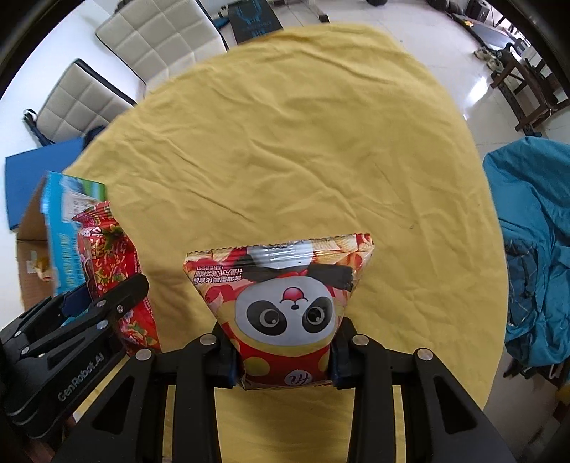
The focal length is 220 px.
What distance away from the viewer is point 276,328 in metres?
0.075

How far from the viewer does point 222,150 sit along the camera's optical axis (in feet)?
0.697

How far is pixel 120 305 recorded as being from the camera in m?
0.109

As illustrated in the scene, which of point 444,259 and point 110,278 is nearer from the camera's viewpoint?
point 110,278

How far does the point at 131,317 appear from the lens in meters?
0.139

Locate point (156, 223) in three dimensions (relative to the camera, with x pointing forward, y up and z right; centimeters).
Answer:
(22.9, 2.2, -14.9)

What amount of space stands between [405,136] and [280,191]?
133mm

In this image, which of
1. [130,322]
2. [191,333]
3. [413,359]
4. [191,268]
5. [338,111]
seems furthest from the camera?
[191,333]

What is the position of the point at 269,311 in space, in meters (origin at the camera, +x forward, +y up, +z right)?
(0.077, -0.026, -0.005)

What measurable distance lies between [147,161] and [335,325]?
0.283 metres

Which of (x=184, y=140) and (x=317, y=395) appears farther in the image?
(x=184, y=140)

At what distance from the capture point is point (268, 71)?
0.653 ft

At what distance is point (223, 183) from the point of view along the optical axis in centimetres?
21.2

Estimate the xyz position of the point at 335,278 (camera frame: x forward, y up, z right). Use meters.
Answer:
(0.082, -0.014, 0.020)

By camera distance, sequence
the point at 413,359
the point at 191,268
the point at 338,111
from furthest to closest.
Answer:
1. the point at 338,111
2. the point at 191,268
3. the point at 413,359

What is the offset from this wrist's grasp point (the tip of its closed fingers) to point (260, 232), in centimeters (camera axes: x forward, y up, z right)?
(7.2, 4.4, -2.1)

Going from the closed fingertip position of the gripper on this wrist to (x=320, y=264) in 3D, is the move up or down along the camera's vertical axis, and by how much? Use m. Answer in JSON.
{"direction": "up", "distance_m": 0.027}

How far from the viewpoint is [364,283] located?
0.178 m

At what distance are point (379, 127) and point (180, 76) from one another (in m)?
0.285

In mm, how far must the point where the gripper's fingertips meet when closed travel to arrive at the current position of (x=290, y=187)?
107

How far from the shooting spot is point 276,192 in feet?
0.649

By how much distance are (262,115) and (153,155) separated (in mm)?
150

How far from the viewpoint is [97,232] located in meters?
0.129

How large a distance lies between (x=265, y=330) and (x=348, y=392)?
0.178 metres

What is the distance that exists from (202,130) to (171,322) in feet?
0.741

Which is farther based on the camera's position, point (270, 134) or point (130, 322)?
point (270, 134)

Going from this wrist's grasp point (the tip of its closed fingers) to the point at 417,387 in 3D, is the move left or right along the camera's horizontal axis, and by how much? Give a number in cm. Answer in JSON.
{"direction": "right", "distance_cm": 4.6}
